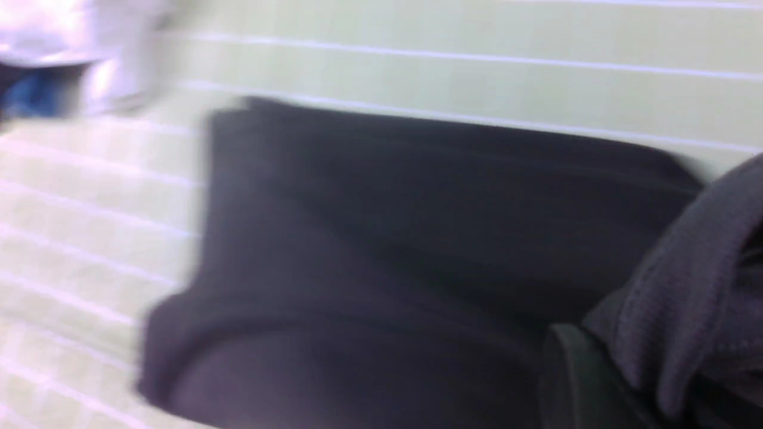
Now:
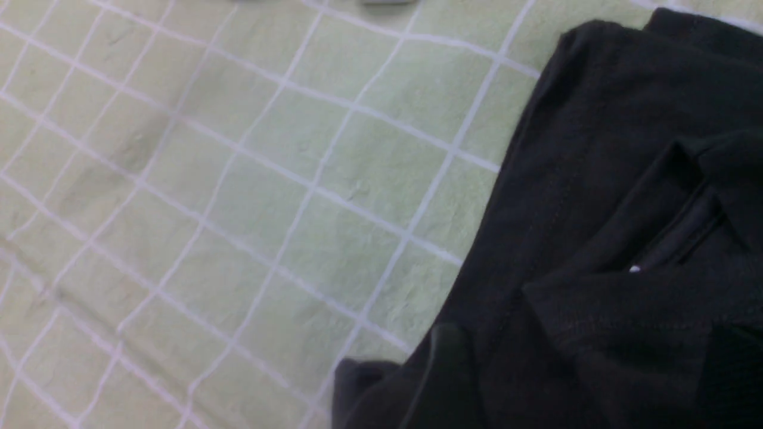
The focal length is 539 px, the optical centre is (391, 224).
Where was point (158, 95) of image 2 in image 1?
[31, 186]
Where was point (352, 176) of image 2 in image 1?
[138, 201]
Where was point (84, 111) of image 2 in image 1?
out of view
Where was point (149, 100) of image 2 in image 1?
[27, 190]
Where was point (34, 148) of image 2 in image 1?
out of view
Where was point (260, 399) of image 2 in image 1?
[125, 326]
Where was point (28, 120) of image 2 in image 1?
out of view
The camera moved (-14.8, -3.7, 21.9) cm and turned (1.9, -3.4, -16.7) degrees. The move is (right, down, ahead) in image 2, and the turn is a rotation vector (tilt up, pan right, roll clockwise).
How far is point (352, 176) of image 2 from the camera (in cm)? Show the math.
In image 1: (138, 201)
Lens distortion: small
With the camera's turn undone = (138, 201) rotated by (-1.9, 3.4, 16.7) degrees = (190, 154)
Shift in x = 190 - 352 = -162 px
Pixels from centre = 190 - 391 = -201 px
Depth = (focal length * move right - pixels from centre * move ahead) / shift = (539 * (-14.8) - (-201) * 21.9) / (-162) = (-7977.2 - (-4401.9)) / (-162) = -3575.3 / (-162) = 22.1 cm
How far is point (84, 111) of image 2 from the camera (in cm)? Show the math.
In image 1: out of view, so can't triangulate
Estimated depth: about 29.7 cm
